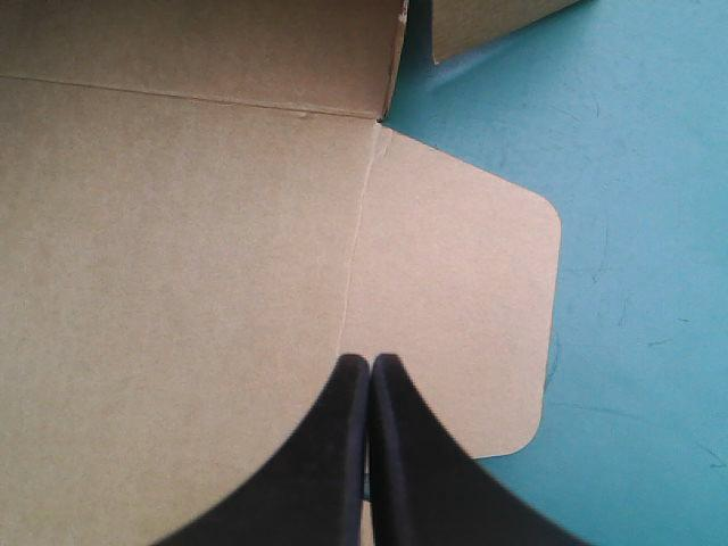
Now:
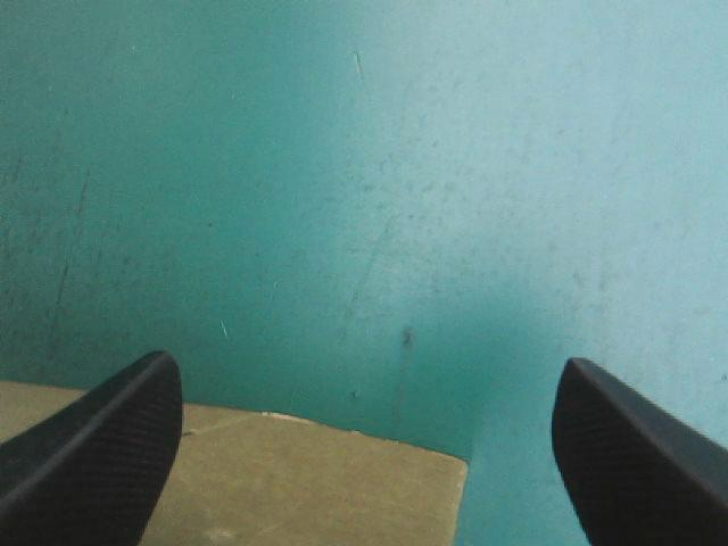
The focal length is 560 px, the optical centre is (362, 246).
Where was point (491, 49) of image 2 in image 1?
out of view
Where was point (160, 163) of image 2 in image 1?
out of view
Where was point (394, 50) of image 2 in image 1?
out of view
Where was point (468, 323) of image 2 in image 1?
out of view
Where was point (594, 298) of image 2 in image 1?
out of view
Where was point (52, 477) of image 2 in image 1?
on the gripper
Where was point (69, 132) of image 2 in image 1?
out of view
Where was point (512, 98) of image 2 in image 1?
out of view
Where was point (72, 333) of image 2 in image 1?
out of view
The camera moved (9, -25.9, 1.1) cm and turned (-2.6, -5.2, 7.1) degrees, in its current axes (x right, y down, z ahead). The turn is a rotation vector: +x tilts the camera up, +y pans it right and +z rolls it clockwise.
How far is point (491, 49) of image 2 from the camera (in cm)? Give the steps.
Match in image 1: out of view, so can't triangulate
Estimated depth ~ 27.5 cm
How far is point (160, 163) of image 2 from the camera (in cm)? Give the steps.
Match in image 1: out of view, so can't triangulate
Estimated depth ~ 30.9 cm
